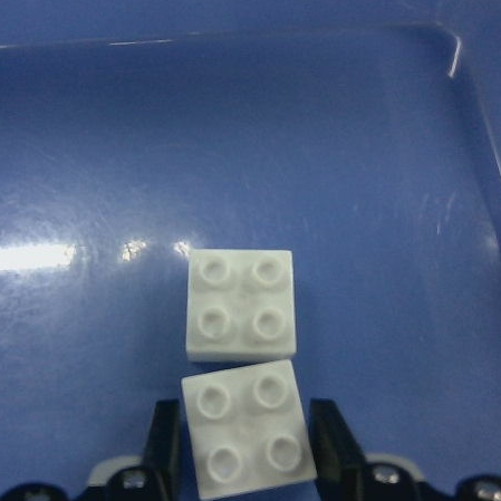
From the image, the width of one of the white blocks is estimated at 3.1 centimetres.
